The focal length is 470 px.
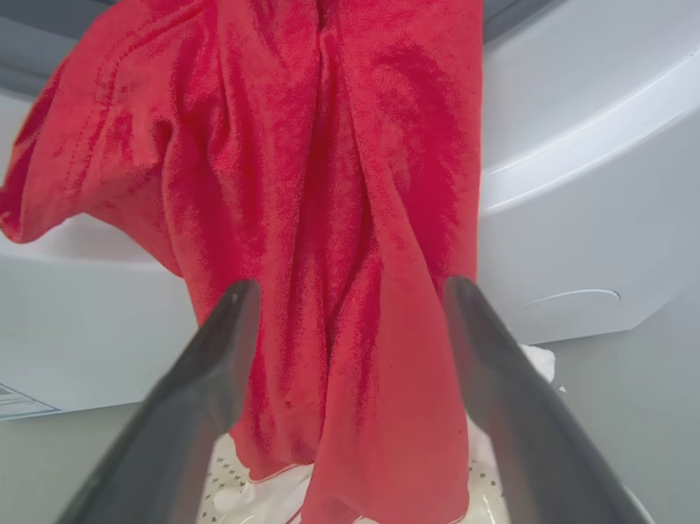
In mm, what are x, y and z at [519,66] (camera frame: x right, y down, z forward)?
(71, -83, 194)

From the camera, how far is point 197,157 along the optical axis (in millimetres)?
180

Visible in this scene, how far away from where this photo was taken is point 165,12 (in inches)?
6.60

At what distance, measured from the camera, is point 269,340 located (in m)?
0.225

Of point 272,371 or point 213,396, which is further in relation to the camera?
point 272,371

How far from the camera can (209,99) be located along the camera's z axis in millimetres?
171

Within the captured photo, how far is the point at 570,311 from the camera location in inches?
14.50

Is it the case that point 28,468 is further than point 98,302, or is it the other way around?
point 28,468

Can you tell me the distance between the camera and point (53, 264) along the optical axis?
232 millimetres

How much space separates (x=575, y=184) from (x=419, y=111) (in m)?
0.103

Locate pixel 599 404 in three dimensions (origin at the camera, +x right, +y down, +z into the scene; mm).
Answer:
(235, 135, 432)

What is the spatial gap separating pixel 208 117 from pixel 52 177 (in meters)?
0.062

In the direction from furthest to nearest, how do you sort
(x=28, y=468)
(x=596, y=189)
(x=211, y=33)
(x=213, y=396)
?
(x=28, y=468) > (x=596, y=189) > (x=211, y=33) > (x=213, y=396)

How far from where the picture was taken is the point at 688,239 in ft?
0.961

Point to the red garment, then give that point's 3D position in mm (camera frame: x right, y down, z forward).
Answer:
[327, 173], at (-9, -35, 188)

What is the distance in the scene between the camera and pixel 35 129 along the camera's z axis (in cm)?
17.7

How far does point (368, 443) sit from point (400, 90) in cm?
19.7

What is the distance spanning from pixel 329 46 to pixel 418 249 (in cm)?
8.6
